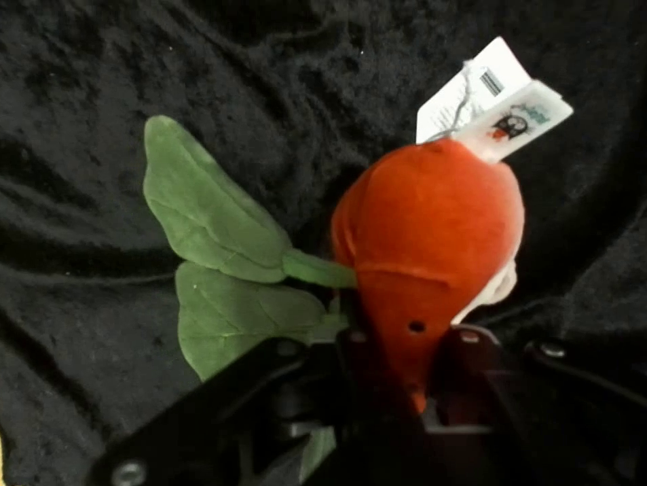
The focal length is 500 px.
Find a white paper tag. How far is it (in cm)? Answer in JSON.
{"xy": [493, 75], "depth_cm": 19.4}
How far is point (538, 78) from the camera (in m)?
0.192
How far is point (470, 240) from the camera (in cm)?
14.5
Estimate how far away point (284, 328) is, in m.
0.173
